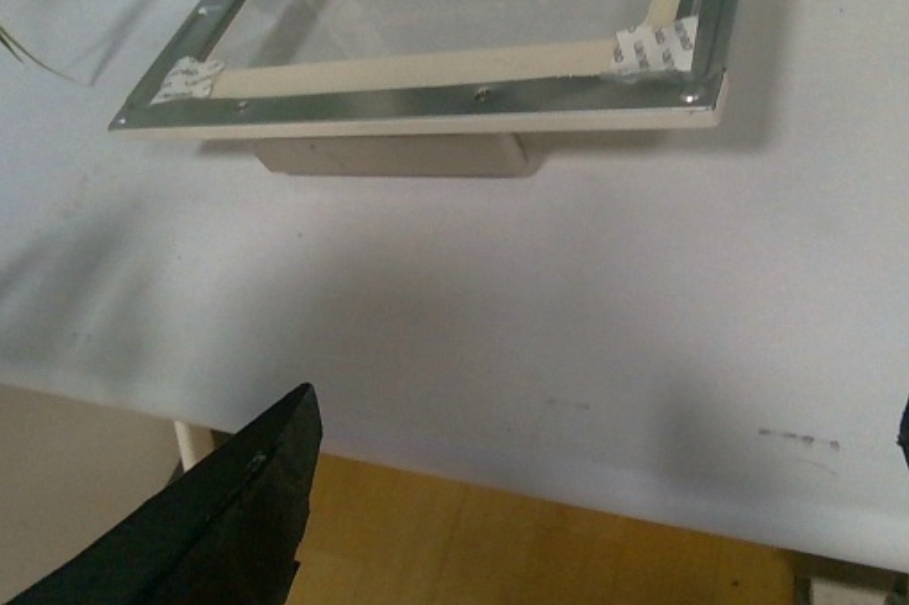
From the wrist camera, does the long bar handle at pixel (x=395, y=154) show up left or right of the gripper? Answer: left
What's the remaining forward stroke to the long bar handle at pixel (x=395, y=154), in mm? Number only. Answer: 193
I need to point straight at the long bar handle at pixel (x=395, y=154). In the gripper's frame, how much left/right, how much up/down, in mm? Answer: left 66; down 44
